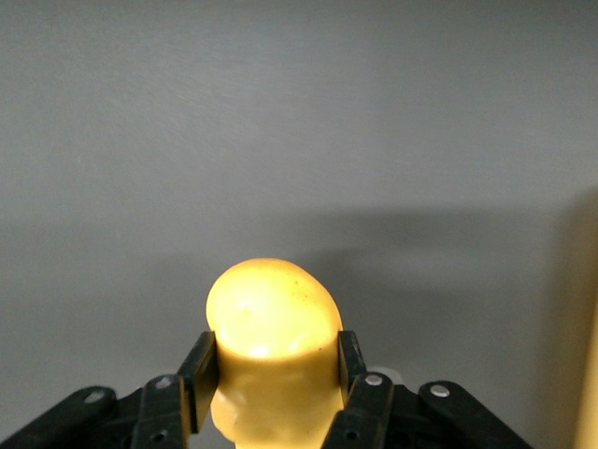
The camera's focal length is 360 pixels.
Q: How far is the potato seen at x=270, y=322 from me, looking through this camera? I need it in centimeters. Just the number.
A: 14.0
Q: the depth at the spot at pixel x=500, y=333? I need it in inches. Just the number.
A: 10.8
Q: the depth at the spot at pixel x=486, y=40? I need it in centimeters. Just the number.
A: 23.9
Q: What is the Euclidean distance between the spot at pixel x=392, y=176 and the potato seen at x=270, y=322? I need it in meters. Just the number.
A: 0.157
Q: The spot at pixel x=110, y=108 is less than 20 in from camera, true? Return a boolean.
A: True
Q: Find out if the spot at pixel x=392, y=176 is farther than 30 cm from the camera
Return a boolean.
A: False
